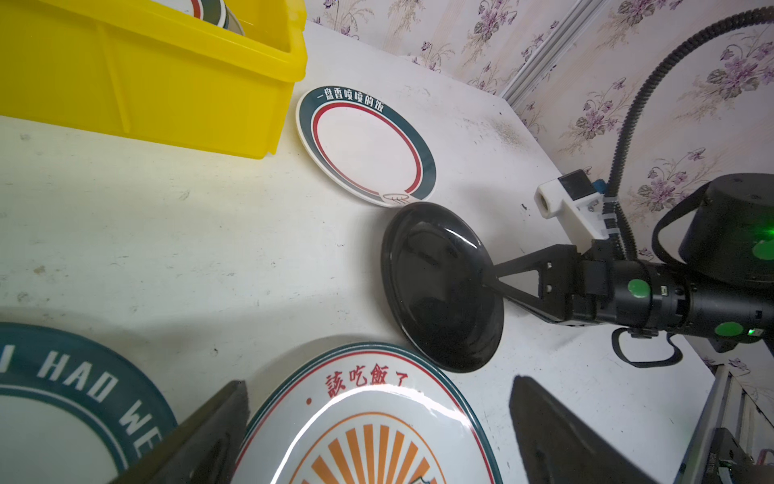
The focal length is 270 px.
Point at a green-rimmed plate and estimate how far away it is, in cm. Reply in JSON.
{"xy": [369, 150], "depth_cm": 33.8}
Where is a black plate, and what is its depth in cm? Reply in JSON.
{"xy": [447, 311], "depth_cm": 26.1}
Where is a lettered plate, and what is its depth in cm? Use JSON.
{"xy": [367, 417], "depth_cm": 18.1}
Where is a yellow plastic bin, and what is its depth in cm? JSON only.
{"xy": [122, 67], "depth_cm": 16.1}
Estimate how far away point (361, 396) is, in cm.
18.4
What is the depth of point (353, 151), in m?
0.322
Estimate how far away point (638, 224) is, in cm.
61.4
